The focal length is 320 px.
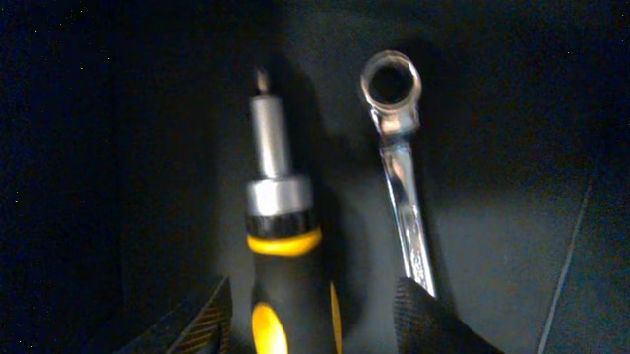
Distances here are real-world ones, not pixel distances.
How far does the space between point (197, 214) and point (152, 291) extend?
3.8 cm

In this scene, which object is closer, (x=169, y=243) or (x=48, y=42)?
(x=48, y=42)

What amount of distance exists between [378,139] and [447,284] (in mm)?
67

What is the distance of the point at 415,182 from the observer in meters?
0.115

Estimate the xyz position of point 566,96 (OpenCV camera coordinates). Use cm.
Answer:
(9.1, -2.8, 11.3)

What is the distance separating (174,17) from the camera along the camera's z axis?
0.106m

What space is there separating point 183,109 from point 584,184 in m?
0.152

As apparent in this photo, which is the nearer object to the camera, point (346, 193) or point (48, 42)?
point (48, 42)

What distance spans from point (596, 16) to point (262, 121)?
11.8 centimetres

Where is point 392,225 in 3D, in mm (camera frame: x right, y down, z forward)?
(31, 19, 123)

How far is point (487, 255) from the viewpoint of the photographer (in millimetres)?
127

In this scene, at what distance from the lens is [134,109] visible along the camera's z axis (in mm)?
112

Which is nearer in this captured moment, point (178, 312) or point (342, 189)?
point (178, 312)

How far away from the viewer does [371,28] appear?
10.8cm

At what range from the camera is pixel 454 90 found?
0.370 feet

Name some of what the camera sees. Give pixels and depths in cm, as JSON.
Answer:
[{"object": "wrench", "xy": [404, 187], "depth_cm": 11.3}, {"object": "screwdriver", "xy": [285, 256], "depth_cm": 9.8}]

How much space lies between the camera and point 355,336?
0.440ft

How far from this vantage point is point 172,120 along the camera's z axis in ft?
0.373
